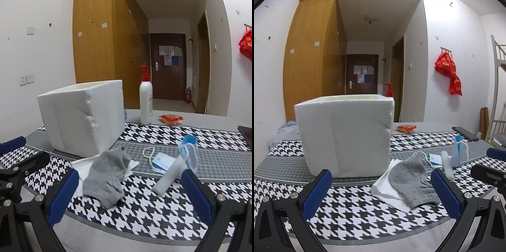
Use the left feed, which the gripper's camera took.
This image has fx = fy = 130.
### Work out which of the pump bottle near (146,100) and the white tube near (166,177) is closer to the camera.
the white tube

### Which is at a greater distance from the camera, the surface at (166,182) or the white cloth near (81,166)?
the white cloth near (81,166)

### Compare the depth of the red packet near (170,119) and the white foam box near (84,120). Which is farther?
the red packet

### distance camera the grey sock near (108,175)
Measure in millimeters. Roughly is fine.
230 mm

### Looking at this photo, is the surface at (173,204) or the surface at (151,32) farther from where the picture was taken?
the surface at (151,32)

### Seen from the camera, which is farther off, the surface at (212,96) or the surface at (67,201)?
the surface at (212,96)

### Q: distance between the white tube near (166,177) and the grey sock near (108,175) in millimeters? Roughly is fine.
108 mm

